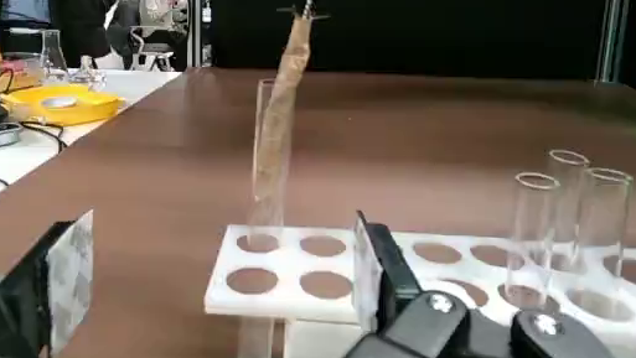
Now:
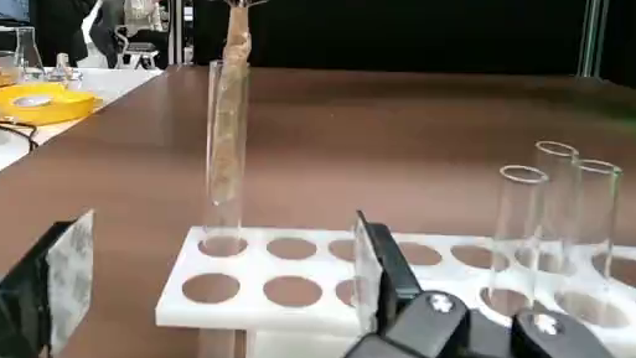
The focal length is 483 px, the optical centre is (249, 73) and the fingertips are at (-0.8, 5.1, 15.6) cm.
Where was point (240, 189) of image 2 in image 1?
[284, 189]
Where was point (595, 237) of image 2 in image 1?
[606, 240]
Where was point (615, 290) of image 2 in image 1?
[625, 288]
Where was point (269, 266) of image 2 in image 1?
[304, 262]
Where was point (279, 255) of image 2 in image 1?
[312, 252]
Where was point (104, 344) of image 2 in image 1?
[143, 333]
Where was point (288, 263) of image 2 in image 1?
[320, 259]
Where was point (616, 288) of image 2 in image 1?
[626, 286]
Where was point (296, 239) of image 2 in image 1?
[327, 237]
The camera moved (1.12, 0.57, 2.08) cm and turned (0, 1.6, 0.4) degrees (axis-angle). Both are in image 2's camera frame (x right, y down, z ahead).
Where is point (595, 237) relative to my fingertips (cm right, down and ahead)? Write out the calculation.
In image 1: (606, 240)
Lens distortion: small
Corrected for the turn = (606, 240) rotated by (0, -1.6, -0.4) degrees = (587, 234)
Shift in x = 587 - 595 = -8 px, too small to triangulate
Depth ≈ 19.4 cm
Right of the camera ≈ 14.1 cm
Down from the camera ≈ 6.7 cm
Offset = (right, down, depth) - fingertips = (14.1, 6.7, 19.4) - (-0.8, 5.1, 15.6) = (14.9, 1.6, 3.8) cm
Is that point where the fingertips would close? no
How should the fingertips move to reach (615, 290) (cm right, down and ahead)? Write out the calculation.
In image 1: (625, 288)
Lens distortion: small
Corrected for the turn = (625, 288) rotated by (0, -1.6, -0.4) degrees = (605, 281)
Shift in x = 605 - 615 = -10 px
Pixels from centre = 605 - 249 = 356 px
Depth = (focal length * move right - pixels from centre * move ahead) / shift = (483 * 1.12 - 356 * 2.08) / (-10) = (540.96 - 740.48) / (-10) = -199.52 / (-10) = 20.0 cm
Right of the camera ≈ 15.4 cm
Down from the camera ≈ 9.1 cm
Offset = (right, down, depth) - fingertips = (15.4, 9.1, 20.0) - (-0.8, 5.1, 15.6) = (16.2, 4.0, 4.4) cm
Is that point where the fingertips would close? no
